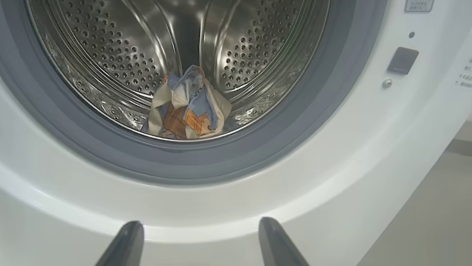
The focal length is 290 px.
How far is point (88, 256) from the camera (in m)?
0.366
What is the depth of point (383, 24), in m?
0.241
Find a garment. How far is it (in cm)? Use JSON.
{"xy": [189, 111], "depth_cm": 39.7}
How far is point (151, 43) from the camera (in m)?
0.534
